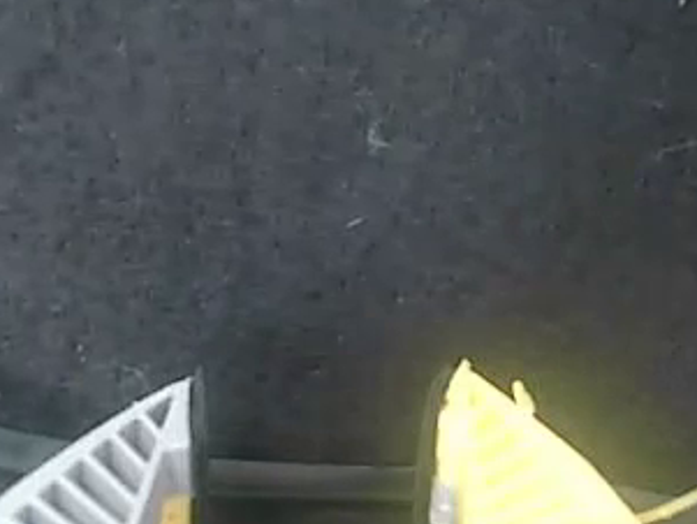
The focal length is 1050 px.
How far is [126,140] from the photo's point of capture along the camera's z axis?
0.129 metres

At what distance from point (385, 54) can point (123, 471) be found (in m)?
0.061

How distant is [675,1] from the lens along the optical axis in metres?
0.138

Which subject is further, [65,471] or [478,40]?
[478,40]

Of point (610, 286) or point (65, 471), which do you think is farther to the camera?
point (610, 286)

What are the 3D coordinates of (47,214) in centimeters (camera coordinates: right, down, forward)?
(-3.7, -0.6, 12.8)

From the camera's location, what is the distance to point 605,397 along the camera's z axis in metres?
0.136

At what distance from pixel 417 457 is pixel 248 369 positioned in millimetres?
24

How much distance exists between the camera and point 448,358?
0.439 ft

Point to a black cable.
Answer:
[318, 476]

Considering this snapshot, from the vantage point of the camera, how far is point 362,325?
132 millimetres

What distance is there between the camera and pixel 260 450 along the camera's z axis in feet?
0.429

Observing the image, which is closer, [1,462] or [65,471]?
[65,471]

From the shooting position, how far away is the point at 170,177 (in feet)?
0.426

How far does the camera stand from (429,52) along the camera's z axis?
0.439ft

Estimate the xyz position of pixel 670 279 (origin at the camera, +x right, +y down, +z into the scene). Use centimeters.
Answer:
(4.1, 0.2, 13.7)

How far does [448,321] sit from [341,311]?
0.014 meters
